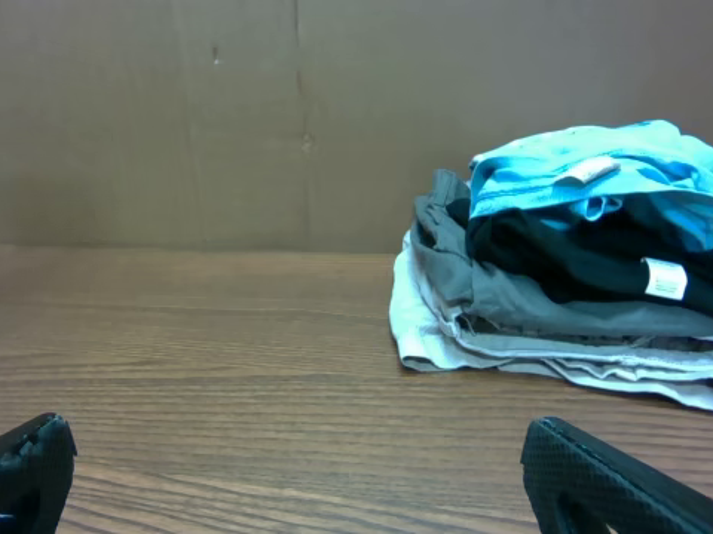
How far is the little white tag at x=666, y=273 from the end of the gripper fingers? 39.0 cm.
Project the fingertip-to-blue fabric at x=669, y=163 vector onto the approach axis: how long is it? 29.3 cm.
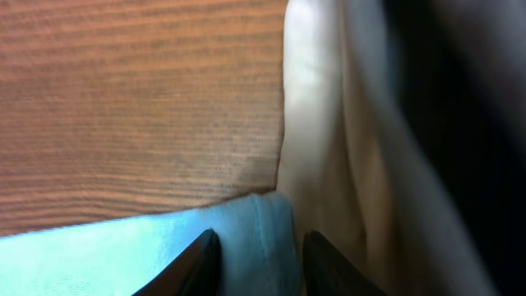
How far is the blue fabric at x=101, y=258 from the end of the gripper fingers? 7.2 cm.
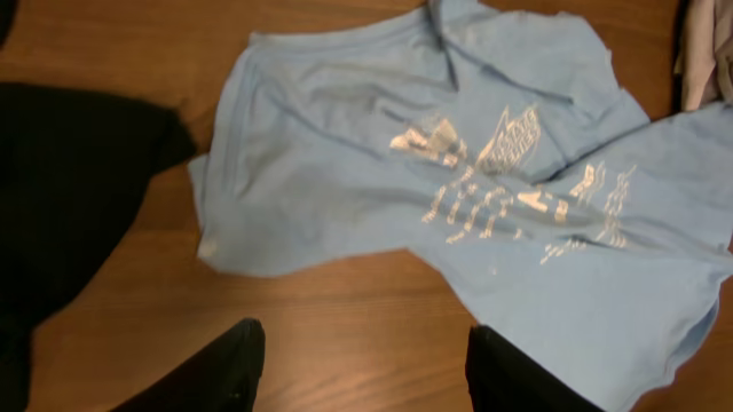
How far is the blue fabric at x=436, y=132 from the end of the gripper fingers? 32.0 cm.
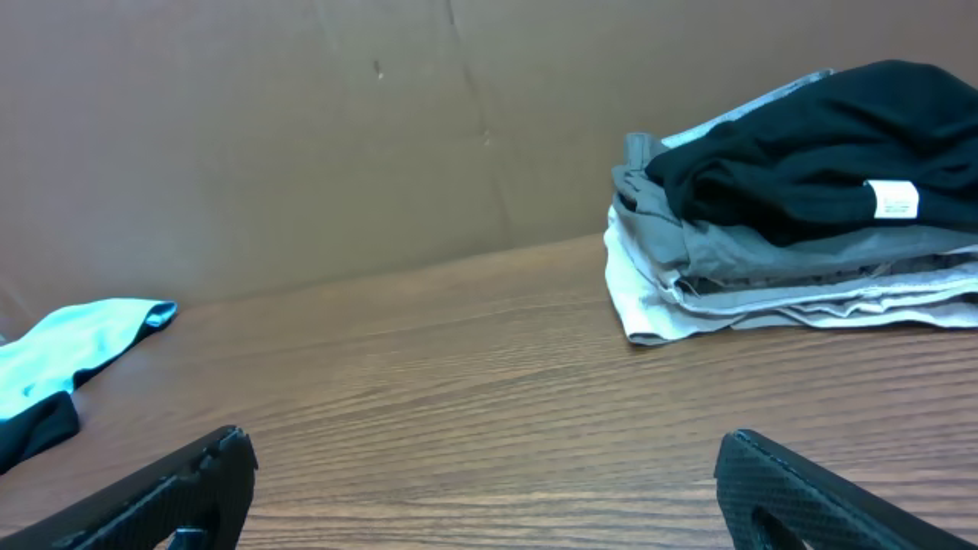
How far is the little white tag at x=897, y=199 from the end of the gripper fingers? 39.5 cm.
